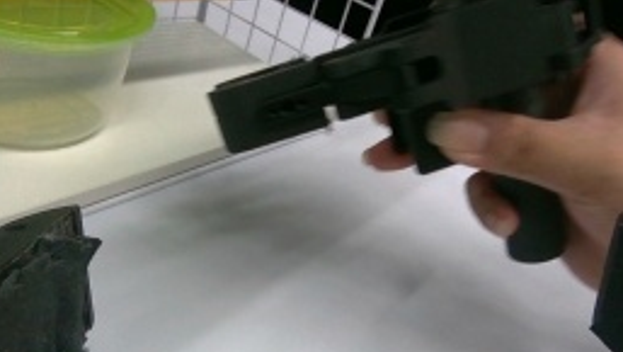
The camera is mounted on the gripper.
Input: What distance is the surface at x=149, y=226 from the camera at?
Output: around 9.7 inches
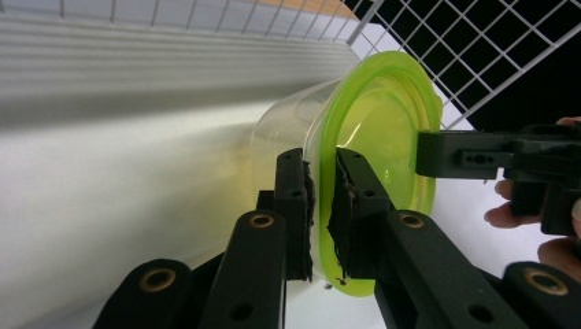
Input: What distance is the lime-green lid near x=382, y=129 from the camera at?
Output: around 6.4 inches
